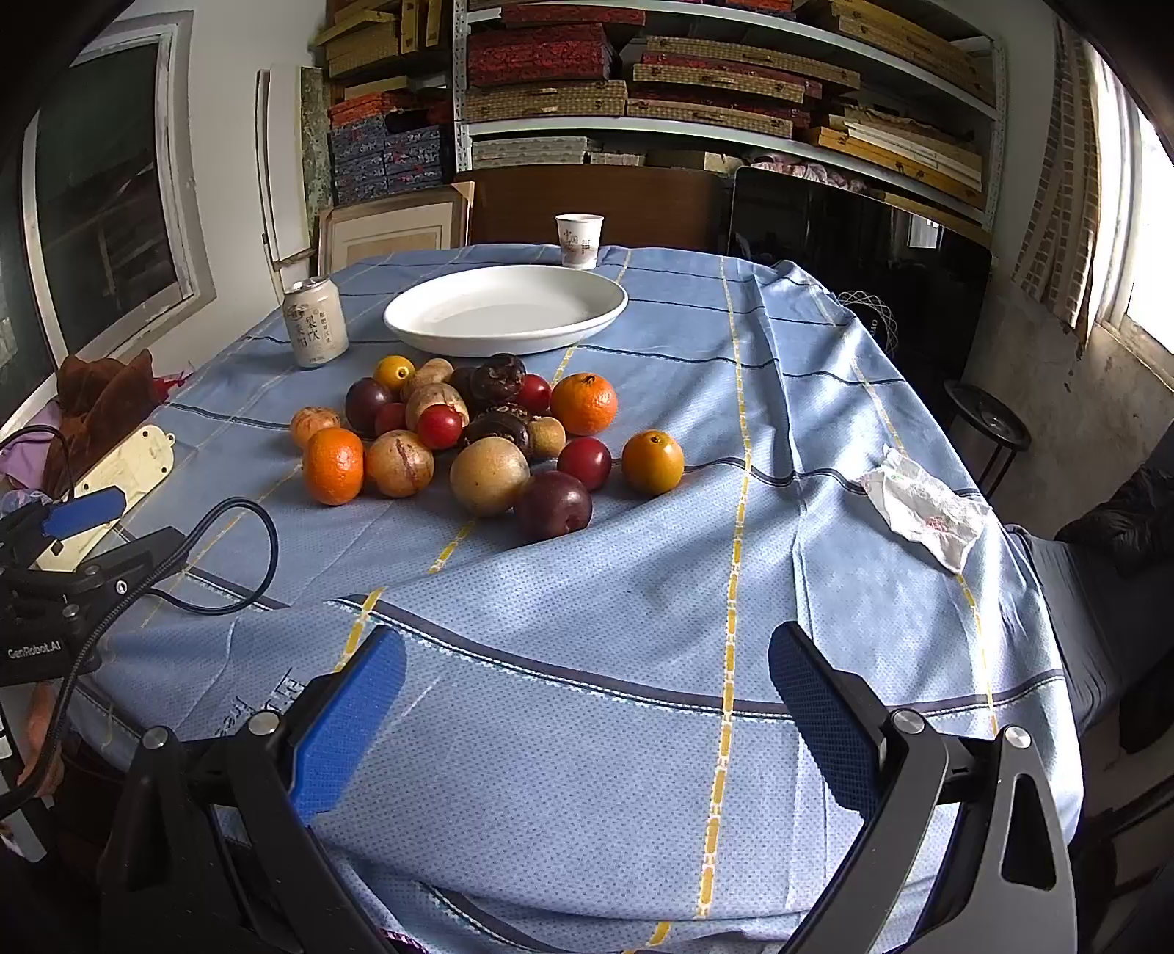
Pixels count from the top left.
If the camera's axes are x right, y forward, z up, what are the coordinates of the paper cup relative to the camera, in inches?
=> (-0.6, 23.2, 15.9)
